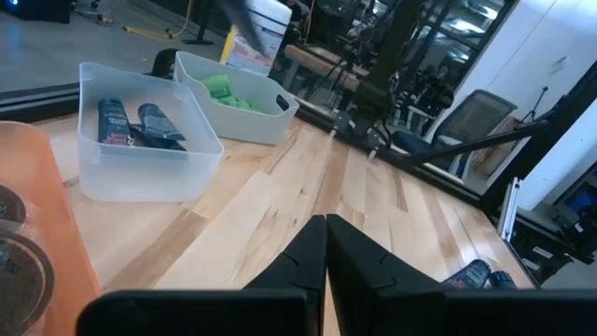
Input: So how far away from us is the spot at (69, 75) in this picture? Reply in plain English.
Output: The spot at (69, 75) has a depth from the camera of 227 centimeters.
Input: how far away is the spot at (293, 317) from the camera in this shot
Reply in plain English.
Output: The depth of the spot at (293, 317) is 3 centimeters.
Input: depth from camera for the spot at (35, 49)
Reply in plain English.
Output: The spot at (35, 49) has a depth from the camera of 240 centimeters.
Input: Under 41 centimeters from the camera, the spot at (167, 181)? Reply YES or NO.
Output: YES
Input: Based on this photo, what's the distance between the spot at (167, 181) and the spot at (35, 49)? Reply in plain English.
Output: The distance of the spot at (167, 181) from the spot at (35, 49) is about 306 centimeters.
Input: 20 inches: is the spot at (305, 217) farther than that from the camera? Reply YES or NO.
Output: NO
